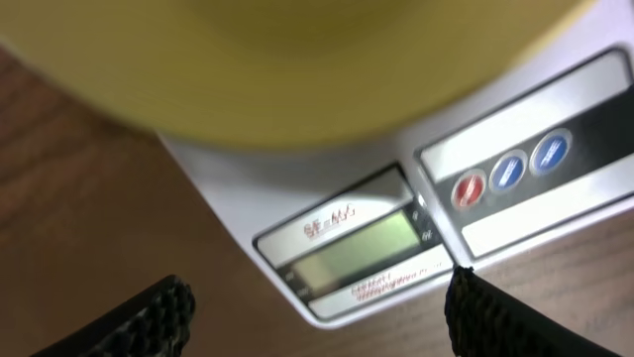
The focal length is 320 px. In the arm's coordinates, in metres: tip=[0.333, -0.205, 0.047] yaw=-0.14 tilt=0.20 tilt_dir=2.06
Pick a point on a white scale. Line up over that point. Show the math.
White scale: at (355, 219)
Where the gripper would land: (328, 238)
Error right in the picture: about 0.011 m
Error up in the picture: about 0.009 m
Picture right, in the arm's axes = (cos(yaw), sin(yaw)) = (cos(-0.14), sin(-0.14)) = (0.990, -0.140)
Picture up, in the arm's axes = (-sin(yaw), cos(yaw)) = (0.140, 0.990)
Move = error right * picture right + error up * picture up = 0.011 * (0.990, -0.140) + 0.009 * (0.140, 0.990) = (0.012, 0.007) m
Target = tip + move = (0.333, -0.205) + (0.012, 0.007) = (0.345, -0.198) m
Length of the move = sqrt(0.012^2 + 0.007^2) = 0.014 m
Lined up to begin with (within 0.02 m)? 0.014 < 0.02, so yes
